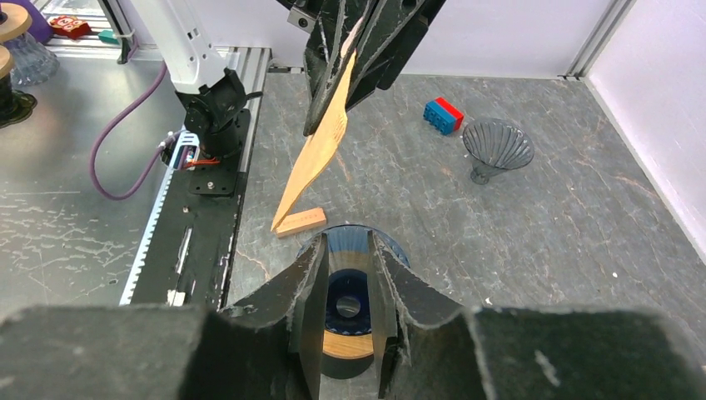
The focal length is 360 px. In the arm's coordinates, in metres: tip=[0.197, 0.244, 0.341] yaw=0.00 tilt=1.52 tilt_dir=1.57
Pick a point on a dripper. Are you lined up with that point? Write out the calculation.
Dripper: pixel (345, 290)
Spot straight below the gripper: (333, 351)
Error right in the picture ≈ 0.010 m
Error up in the picture ≈ 0.063 m
Picture right, in the arm's axes = (cos(yaw), sin(yaw)) = (cos(0.00), sin(0.00)) = (1.000, 0.000)
Picture up, in the arm's axes = (-sin(yaw), cos(yaw)) = (0.000, 1.000)
Move = error right × picture right + error up × picture up = 0.010 × (1.000, 0.000) + 0.063 × (0.000, 1.000) = (0.010, 0.063) m
Target = tip + move = (0.197, 0.244) + (0.010, 0.063) = (0.207, 0.307) m
Length of the move = √(0.010² + 0.063²) = 0.064 m
Lined up (within 0.02 m)? 0.064 ≥ 0.02, so no
